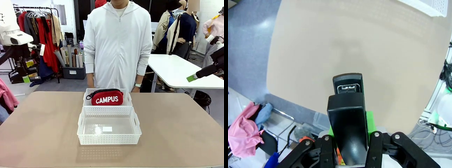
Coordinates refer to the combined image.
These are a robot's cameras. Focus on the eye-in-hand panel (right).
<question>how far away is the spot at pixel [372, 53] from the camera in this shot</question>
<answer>0.361 meters.</answer>
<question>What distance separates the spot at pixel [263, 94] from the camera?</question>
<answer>1.590 meters.</answer>
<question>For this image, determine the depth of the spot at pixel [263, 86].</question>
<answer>1.544 meters.</answer>
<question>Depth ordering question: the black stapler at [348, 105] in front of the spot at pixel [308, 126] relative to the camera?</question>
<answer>Yes.</answer>
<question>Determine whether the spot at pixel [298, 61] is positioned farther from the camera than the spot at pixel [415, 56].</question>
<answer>Yes.</answer>
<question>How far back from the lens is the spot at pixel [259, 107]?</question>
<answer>1.540 meters.</answer>
